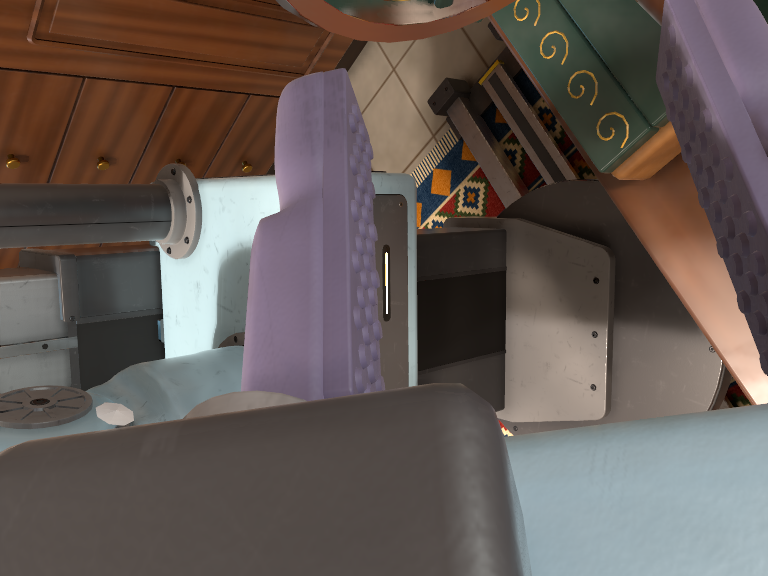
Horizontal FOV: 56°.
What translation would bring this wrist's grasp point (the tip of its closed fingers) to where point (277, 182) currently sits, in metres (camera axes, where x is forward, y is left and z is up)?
(-0.014, 0.012, -0.015)

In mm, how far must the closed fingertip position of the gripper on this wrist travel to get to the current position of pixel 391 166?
1567

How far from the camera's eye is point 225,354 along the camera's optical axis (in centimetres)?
57.6

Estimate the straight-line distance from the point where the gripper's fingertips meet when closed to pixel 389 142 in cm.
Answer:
157.4

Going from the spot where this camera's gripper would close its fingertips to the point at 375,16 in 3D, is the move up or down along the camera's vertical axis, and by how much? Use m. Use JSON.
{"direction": "up", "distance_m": 0.063}

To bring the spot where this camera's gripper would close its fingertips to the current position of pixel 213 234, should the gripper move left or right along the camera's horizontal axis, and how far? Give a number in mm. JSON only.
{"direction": "left", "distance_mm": 148}

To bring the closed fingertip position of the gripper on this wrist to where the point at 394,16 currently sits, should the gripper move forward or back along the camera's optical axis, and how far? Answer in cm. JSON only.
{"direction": "forward", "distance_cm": 13.5}

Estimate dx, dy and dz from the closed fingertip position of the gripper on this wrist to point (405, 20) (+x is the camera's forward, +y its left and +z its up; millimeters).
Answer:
(137, -11, 65)

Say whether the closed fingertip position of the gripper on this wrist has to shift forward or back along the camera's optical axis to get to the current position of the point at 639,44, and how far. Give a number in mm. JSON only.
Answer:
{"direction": "forward", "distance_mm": 246}

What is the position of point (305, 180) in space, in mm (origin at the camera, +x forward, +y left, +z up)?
(98, 11, 15)

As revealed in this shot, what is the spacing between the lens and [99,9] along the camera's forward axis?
4.007 ft

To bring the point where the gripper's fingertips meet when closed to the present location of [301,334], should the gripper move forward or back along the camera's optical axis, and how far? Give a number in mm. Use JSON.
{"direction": "back", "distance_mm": 32}

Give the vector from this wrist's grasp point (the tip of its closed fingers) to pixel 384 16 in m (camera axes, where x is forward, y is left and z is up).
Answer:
(0.132, -0.004, 0.064)

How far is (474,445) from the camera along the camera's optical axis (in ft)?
0.119

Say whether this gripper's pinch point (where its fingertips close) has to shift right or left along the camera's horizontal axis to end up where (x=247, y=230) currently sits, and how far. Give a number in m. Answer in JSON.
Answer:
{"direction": "left", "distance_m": 0.110}

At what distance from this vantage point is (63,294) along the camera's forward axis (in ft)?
2.172

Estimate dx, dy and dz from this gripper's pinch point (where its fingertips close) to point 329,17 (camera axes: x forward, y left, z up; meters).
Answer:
(0.118, 0.014, 0.058)

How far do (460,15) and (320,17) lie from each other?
5.8 centimetres
